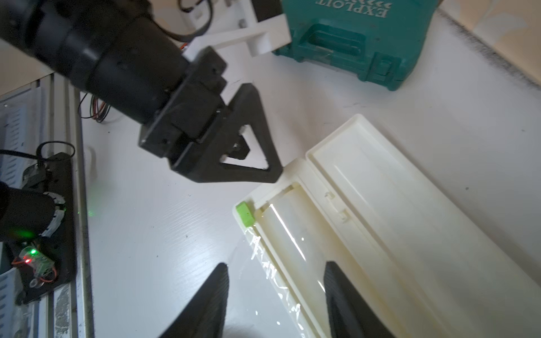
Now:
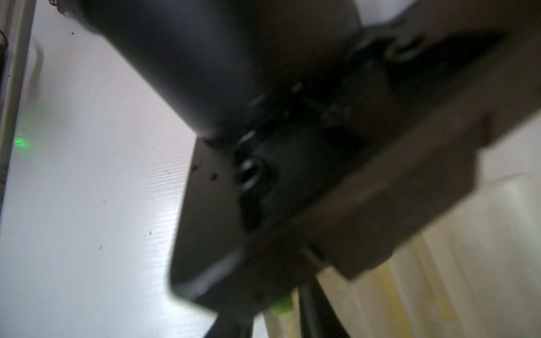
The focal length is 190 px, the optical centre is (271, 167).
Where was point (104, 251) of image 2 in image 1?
[158, 261]
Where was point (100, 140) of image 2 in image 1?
[138, 195]
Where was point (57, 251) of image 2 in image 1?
[128, 272]
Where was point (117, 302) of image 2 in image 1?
[174, 288]
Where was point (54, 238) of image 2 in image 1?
[125, 265]
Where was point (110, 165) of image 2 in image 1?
[147, 208]
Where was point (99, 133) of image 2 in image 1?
[136, 191]
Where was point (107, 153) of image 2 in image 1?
[144, 201]
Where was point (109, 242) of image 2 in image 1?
[159, 254]
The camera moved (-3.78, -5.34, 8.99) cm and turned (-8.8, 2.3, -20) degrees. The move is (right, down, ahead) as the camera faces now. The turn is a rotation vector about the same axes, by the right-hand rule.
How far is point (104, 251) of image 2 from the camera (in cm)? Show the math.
Same point in image 1: (158, 261)
Lens distortion: small, but non-square pixels can throw off triangulation
Depth ≈ 17.2 cm
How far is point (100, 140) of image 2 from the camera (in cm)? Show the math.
Same point in image 1: (138, 195)
Lens distortion: small
Without the rotation = (138, 195) rotated by (8.8, -2.3, 20) degrees = (129, 116)
Disparity in x = 129 - 100 = 29 px
Pixels from centre = 129 - 271 = -142 px
Depth = (focal length · move right - pixels from centre · move ahead) / disparity = (190 · (-3.78) - (-142) · 8.99) / 29 = (-718.2 - (-1276.58)) / 29 = 558.38 / 29 = 19.3 cm
